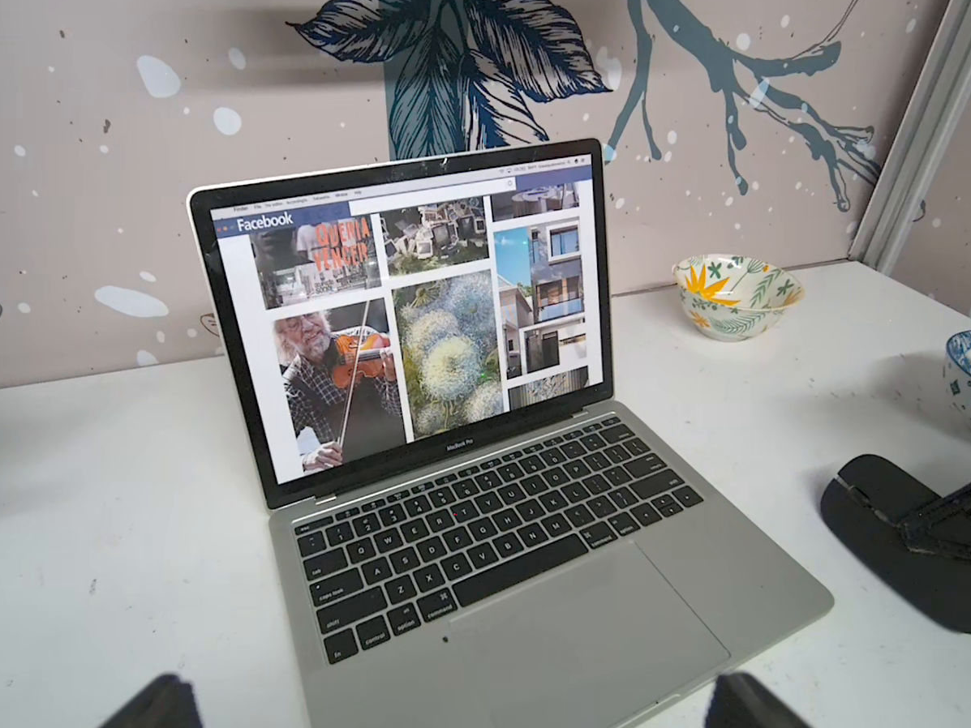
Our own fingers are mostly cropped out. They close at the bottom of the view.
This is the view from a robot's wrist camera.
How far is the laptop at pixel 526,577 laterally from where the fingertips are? Close to 4.6 cm to the right.
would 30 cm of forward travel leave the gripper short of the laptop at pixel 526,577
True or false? False.
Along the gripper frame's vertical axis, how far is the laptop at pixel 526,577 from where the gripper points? Go 17.2 cm down.
